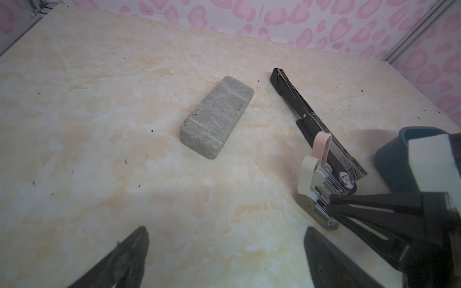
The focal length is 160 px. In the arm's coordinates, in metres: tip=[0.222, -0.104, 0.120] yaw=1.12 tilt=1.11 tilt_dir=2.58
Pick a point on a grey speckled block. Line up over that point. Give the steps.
Grey speckled block: at (207, 127)
Spot straight below the gripper: (201, 254)
Offset right in the picture ≈ -0.007 m (measured parallel to the ground, though from here the point appears right of the landing spot)
Offset up in the picture ≈ 0.145 m
Picture right, in the arm's axes = (cos(yaw), sin(yaw)) = (cos(1.12), sin(1.12)) = (0.436, 0.900)
Picture up, in the arm's axes = (-sin(yaw), cos(yaw)) = (-0.900, 0.436)
Move = offset right · picture right + offset up · picture up = -0.007 · (0.436, 0.900) + 0.145 · (-0.900, 0.436) = (-0.134, 0.057) m
Target = tip + move = (0.222, -0.104) + (-0.134, 0.057) = (0.088, -0.047) m
Length of the move = √((-0.134)² + 0.057²) = 0.146 m
Lined up to begin with (within 0.02 m)? 0.146 ≥ 0.02, so no
